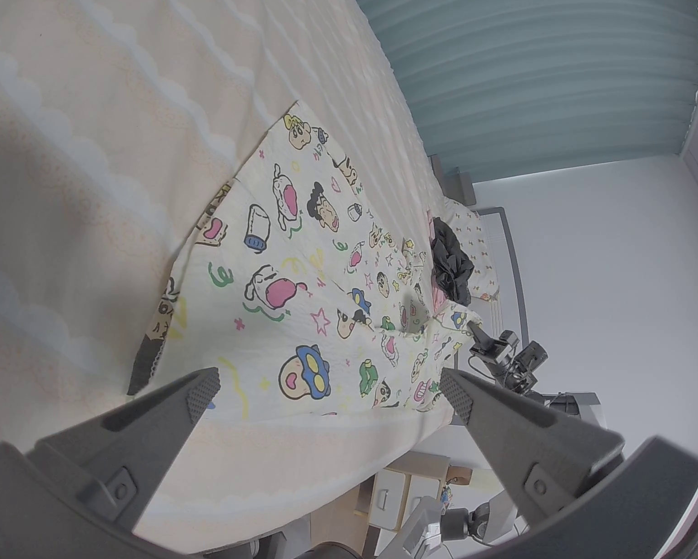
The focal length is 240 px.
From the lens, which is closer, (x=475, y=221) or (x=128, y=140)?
(x=128, y=140)

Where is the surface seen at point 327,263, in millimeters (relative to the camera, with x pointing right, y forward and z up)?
(-23, 256, 18)

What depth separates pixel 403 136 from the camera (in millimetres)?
720

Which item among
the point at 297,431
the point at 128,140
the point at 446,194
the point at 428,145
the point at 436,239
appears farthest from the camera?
the point at 446,194

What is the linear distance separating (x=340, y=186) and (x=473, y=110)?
1528 millimetres

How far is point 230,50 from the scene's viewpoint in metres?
0.138

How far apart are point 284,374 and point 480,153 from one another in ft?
6.521

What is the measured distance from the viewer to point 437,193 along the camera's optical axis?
50.77 inches

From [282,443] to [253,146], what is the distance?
251 mm

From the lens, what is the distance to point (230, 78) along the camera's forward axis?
143 mm

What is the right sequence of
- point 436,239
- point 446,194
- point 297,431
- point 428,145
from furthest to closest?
point 446,194, point 428,145, point 436,239, point 297,431

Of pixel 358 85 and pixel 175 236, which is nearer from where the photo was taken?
pixel 175 236

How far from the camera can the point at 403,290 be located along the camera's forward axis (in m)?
0.481

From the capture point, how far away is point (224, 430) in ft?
0.426

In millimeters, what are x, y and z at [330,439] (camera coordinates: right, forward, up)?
(-18, 233, -176)

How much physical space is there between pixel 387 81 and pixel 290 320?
3.154 ft

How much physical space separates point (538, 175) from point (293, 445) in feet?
7.562

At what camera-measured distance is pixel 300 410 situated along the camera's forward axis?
151 millimetres

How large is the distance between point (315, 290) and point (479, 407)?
15.9 cm

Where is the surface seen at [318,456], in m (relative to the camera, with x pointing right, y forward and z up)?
(-0.028, 0.214, -0.185)

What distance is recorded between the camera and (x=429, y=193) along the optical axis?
40.57 inches

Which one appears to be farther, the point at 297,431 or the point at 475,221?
the point at 475,221

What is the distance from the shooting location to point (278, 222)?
0.631 ft
